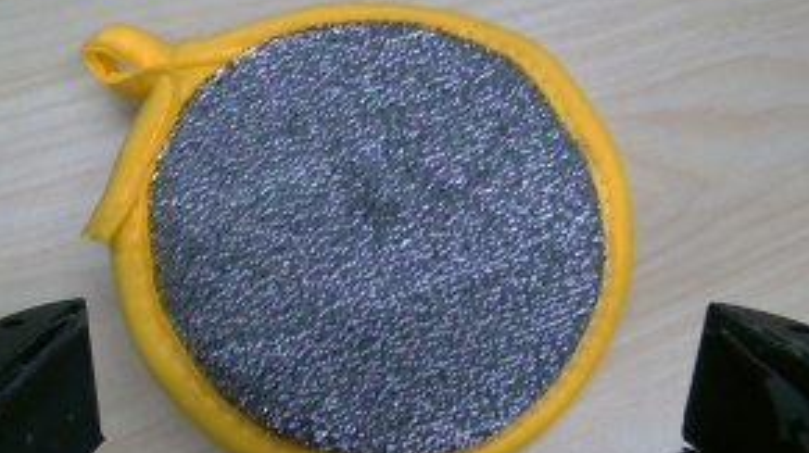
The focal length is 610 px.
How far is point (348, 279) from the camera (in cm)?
13.9
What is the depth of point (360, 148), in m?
0.142
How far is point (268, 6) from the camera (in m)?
0.178
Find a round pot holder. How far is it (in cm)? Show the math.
Location: (362, 215)
Opposite edges: (112, 254), (629, 246)
Size in the image = sqrt((629 - 112)**2 + (254 - 246)**2) = 517 px
Real size ~ 12.8 cm
Depth = focal length * real size / size in the image = 610 * 12.8 / 517 = 15.1 cm
